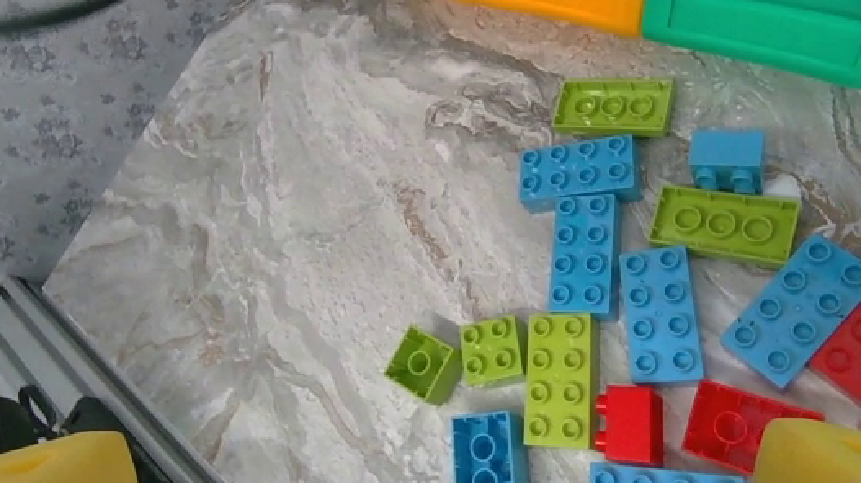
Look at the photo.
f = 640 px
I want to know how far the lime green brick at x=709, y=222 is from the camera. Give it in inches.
~12.2 in.
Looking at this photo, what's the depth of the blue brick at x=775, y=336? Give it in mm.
~271 mm.
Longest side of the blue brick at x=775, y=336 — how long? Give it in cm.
~6.3 cm.
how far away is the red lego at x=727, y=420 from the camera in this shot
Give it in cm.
~26.5 cm.
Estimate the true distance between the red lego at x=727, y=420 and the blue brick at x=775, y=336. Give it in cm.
~4.1 cm.
